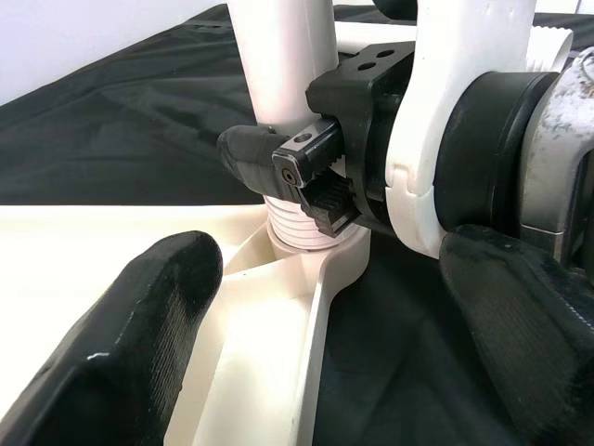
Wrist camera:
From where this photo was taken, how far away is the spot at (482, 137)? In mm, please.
88mm
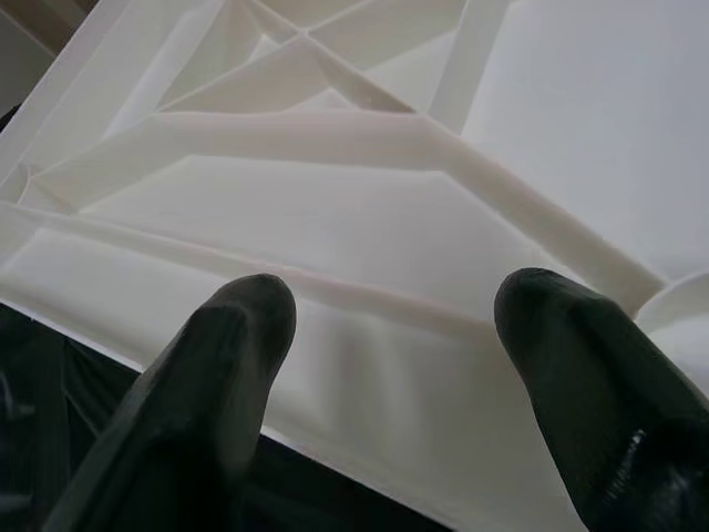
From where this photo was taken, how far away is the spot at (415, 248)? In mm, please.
150mm
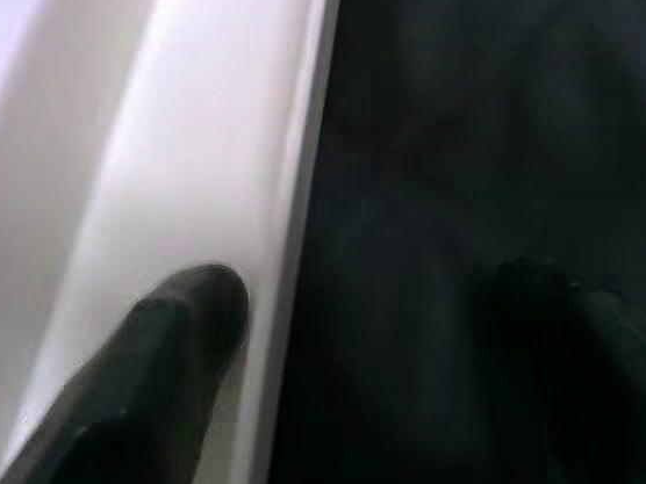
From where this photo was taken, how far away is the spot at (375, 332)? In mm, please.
100mm
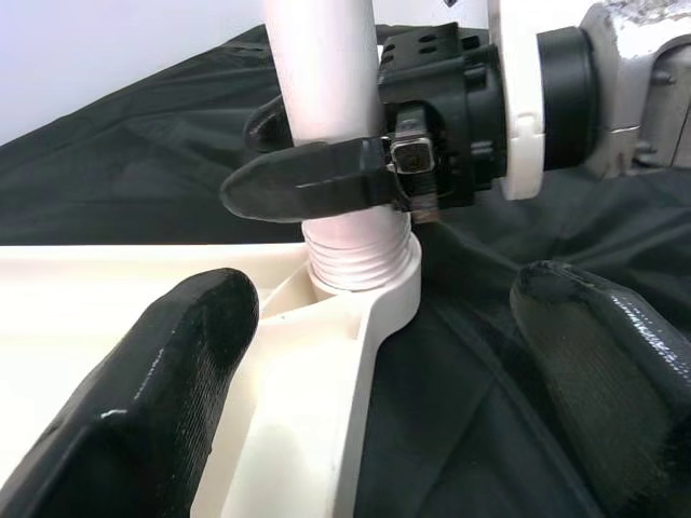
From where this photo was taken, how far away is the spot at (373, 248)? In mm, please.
181mm
